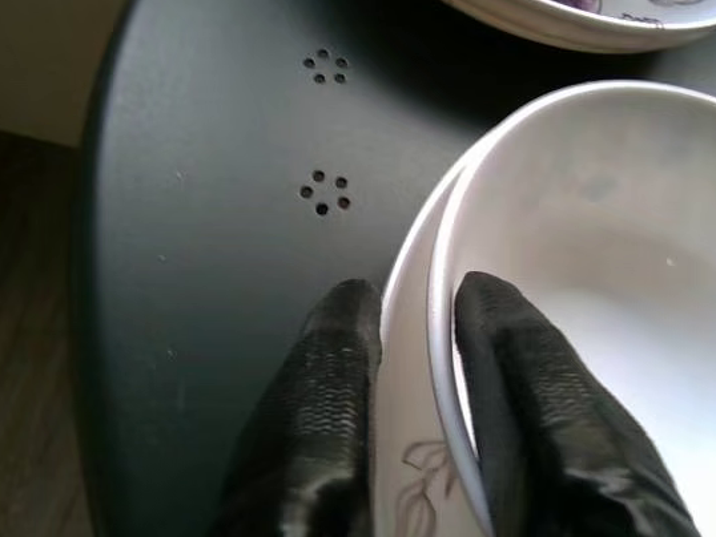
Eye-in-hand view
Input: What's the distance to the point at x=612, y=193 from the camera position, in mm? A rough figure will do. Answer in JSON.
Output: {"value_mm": 152}
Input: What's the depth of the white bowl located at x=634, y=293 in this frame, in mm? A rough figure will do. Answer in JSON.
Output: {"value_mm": 160}
